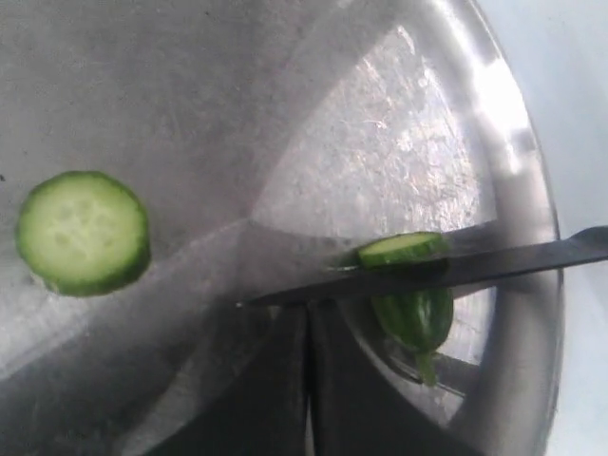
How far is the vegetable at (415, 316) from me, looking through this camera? 0.136 m
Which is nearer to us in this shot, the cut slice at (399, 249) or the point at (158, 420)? the point at (158, 420)
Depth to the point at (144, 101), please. 0.125 m
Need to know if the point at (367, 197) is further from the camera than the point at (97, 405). yes
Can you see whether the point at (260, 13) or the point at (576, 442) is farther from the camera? the point at (576, 442)
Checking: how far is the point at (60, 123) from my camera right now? 0.113 m
